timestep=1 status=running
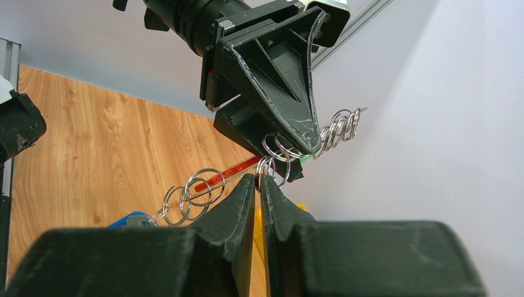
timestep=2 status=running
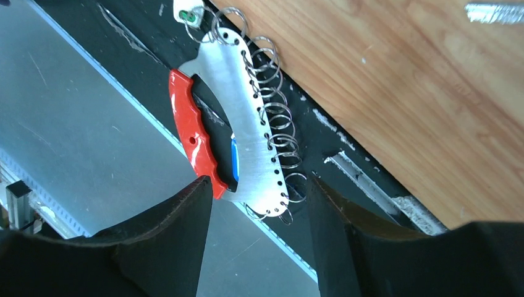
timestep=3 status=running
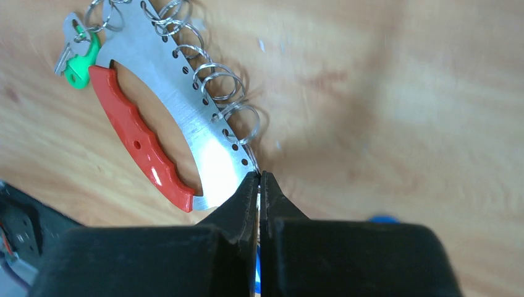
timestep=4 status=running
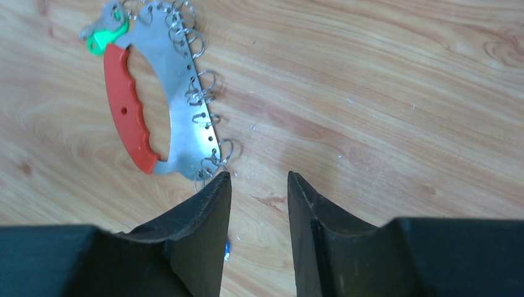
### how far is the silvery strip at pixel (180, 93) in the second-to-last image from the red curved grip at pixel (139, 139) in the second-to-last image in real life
I'd say 0.049 meters.

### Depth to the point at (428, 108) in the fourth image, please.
Approximately 0.178 meters.

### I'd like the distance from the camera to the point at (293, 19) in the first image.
0.186 meters from the camera.

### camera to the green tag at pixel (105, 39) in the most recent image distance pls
0.232 meters or so.

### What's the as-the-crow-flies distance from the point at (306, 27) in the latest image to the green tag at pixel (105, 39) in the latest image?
The distance is about 0.176 meters.

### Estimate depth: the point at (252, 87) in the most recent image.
The depth is 0.206 meters.

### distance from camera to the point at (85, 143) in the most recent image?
It's about 0.251 meters away.

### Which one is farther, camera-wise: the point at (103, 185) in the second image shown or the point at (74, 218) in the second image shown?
The point at (74, 218) in the second image shown is deeper.

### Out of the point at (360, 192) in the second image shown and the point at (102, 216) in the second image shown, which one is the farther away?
My answer is the point at (102, 216) in the second image shown.

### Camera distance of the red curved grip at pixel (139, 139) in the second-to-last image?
About 0.180 meters from the camera.

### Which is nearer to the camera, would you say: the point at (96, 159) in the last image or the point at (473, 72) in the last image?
The point at (473, 72) in the last image is the nearer one.

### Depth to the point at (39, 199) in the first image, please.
It's about 0.426 meters away.

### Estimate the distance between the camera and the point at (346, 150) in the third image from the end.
Roughly 0.186 meters from the viewpoint.

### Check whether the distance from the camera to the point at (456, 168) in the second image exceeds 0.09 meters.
yes

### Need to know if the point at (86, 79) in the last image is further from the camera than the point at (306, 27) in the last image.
yes

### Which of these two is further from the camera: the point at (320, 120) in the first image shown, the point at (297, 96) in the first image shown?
That's the point at (320, 120) in the first image shown.

